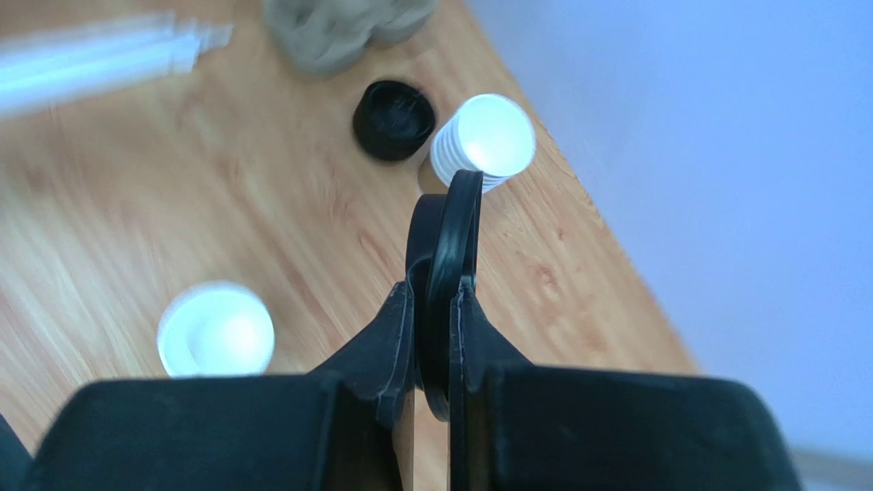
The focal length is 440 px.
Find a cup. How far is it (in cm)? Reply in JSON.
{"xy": [486, 138], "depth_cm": 44.2}
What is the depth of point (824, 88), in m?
0.408
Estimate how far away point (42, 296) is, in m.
0.402
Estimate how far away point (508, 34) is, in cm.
64.2
